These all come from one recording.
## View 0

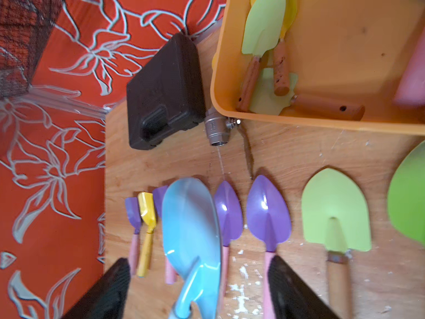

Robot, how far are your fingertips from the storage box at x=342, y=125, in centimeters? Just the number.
19.8

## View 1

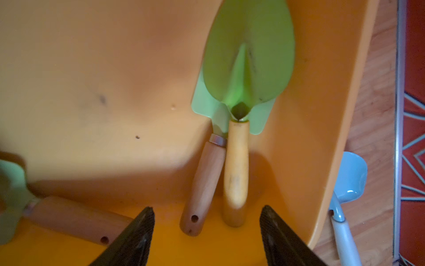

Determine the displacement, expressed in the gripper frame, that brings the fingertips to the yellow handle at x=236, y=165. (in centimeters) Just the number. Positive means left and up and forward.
[-2.5, +0.1, +4.5]

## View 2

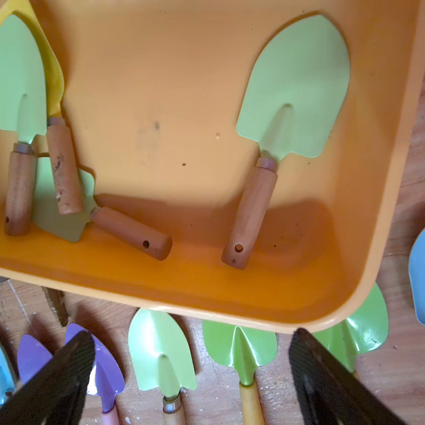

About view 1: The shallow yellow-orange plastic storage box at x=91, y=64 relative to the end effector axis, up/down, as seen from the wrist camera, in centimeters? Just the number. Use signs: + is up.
+7.8

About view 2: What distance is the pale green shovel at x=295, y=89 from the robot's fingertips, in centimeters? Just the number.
18.9

